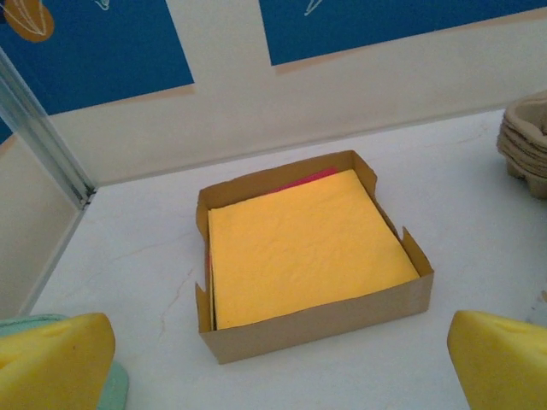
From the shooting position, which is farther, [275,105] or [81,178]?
[81,178]

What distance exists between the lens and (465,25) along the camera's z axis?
491 mm

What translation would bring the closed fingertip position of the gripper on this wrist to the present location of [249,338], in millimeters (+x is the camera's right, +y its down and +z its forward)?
(-23, 81, 196)

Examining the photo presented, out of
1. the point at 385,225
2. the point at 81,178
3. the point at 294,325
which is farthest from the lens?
the point at 81,178

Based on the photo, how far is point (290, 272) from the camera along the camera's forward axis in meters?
0.354

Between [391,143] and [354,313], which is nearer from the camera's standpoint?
[354,313]

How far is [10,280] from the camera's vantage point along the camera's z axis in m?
0.465

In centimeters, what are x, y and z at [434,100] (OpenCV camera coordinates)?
(27.2, -17.6, 56.4)

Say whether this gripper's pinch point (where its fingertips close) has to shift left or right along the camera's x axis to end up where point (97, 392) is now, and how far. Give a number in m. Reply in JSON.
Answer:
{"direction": "left", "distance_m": 0.048}

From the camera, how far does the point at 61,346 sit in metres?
0.074

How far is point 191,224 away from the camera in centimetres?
47.2

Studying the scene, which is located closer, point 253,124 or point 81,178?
point 253,124

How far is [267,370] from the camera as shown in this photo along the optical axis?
11.90 inches

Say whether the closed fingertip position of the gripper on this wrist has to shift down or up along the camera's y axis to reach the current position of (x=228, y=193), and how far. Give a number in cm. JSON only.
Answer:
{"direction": "up", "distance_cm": 4.9}

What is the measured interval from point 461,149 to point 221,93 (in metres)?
0.372

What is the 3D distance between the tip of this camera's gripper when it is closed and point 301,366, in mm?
234

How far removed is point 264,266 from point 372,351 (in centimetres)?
13.5

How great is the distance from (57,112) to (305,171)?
0.420 metres

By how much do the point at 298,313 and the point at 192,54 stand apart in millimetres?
409

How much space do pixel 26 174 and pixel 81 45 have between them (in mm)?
219

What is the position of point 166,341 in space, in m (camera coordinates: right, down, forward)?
(-0.111, 0.140, 0.343)

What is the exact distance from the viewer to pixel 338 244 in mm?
367

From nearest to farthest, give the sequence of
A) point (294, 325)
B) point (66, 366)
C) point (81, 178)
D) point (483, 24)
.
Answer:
point (66, 366)
point (294, 325)
point (483, 24)
point (81, 178)

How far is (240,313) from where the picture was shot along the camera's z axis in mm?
329

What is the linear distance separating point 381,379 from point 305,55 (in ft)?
1.443

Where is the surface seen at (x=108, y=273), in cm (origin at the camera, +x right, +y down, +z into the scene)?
(-21.4, 8.9, 43.1)

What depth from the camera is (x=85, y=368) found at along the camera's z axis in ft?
0.270
